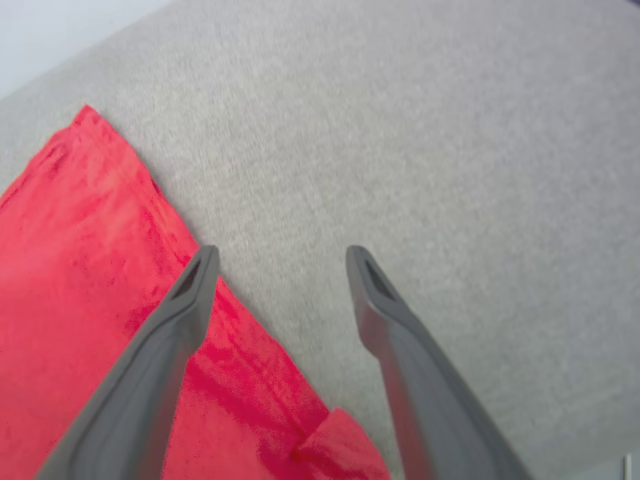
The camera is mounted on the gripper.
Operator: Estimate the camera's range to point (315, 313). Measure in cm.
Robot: 14.6 centimeters
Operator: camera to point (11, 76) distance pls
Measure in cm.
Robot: 34.3 centimeters
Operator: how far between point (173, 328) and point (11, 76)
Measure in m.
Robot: 0.497 meters
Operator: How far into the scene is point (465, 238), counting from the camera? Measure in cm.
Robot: 15.1 centimeters
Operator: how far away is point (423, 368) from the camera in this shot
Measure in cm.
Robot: 6.9 centimeters
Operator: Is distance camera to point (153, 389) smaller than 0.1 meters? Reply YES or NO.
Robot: YES
